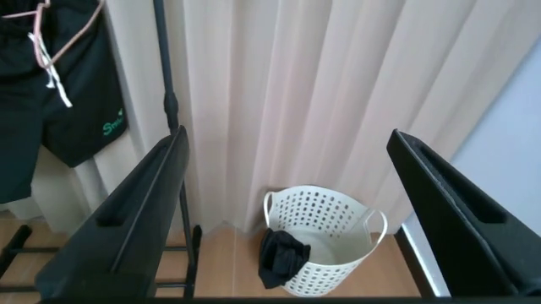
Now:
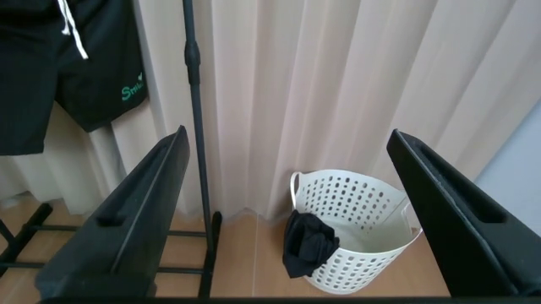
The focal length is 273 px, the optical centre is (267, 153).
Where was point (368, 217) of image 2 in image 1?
[335, 226]
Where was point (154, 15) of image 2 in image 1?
[133, 60]
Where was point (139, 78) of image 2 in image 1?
[120, 113]
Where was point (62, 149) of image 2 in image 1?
[42, 176]
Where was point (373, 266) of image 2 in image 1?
[337, 275]
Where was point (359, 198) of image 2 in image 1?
[327, 209]
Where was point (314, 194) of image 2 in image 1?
[286, 208]
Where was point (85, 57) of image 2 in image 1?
[69, 106]
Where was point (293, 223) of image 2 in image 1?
[267, 241]
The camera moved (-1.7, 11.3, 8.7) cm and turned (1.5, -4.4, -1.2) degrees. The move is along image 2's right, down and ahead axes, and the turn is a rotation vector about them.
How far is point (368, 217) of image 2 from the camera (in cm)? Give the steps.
Match in image 1: (335, 226)
Lens distortion: small
Corrected for the turn = (335, 226) rotated by (-1.5, 4.4, 1.2) degrees = (357, 237)
Disparity in y = 237 - 217 = 20 px
Pixels from centre = 237 - 153 = 84 px
Depth = (focal length * move down - pixels from centre * move ahead) / disparity = (273 * 11.3 - 84 * 8.7) / 20 = (3084.9 - 730.8) / 20 = 2354.1 / 20 = 117.7 cm
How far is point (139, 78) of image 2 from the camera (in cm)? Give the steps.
Match in image 1: (120, 113)
Lens distortion: small
Corrected for the turn = (120, 113) rotated by (-1.5, 4.4, 1.2) degrees = (147, 119)
Disparity in y = 119 - 78 = 41 px
Pixels from centre = 119 - 153 = -34 px
Depth = (focal length * move down - pixels from centre * move ahead) / disparity = (273 * 11.3 - (-34) * 8.7) / 41 = (3084.9 - (-295.8)) / 41 = 3380.7 / 41 = 82.5 cm
